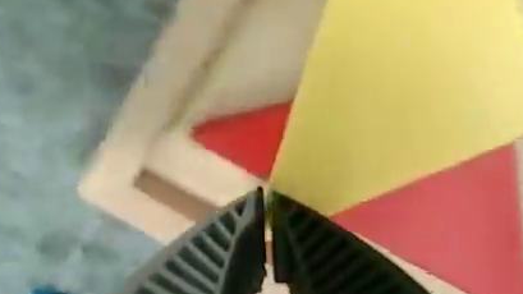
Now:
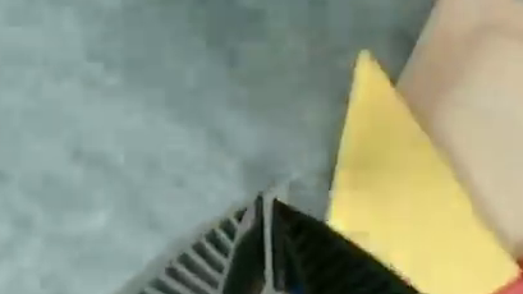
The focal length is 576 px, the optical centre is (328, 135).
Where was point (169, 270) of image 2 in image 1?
on the gripper
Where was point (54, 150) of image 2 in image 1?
out of view
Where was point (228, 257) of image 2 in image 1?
on the gripper
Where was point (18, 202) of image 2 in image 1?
out of view
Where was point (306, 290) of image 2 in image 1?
on the gripper
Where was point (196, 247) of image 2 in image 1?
on the gripper
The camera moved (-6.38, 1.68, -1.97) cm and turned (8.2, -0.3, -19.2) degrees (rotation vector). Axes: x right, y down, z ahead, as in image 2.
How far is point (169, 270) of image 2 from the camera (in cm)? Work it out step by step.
Same point in image 1: it moves with the camera, so can't triangulate
Estimated depth ≈ 9.8 cm
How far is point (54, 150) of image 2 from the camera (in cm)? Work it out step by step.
Same point in image 1: out of view, so can't triangulate
Estimated depth ≈ 17.6 cm
